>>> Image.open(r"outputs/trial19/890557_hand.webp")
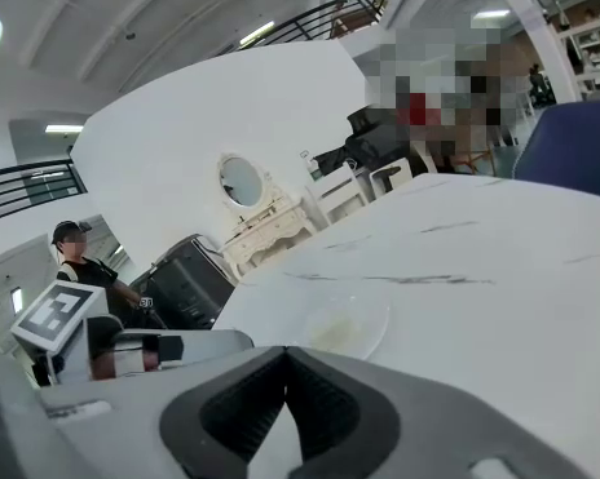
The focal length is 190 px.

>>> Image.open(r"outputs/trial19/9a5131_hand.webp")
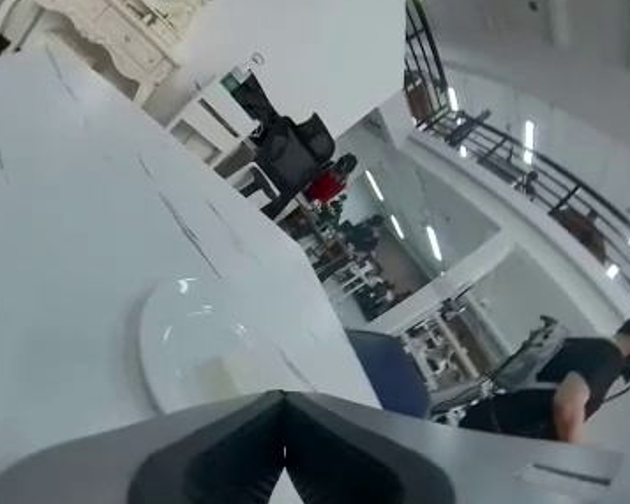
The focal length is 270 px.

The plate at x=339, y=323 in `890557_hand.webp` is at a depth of 22.8 cm.
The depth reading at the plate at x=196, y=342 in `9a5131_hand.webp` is 17.9 cm.
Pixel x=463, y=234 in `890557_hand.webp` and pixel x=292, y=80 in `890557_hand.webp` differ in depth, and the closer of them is pixel x=463, y=234 in `890557_hand.webp`.
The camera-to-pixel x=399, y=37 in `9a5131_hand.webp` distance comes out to 177.3 cm.
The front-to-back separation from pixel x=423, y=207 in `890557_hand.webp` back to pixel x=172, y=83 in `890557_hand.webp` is 126.0 cm.
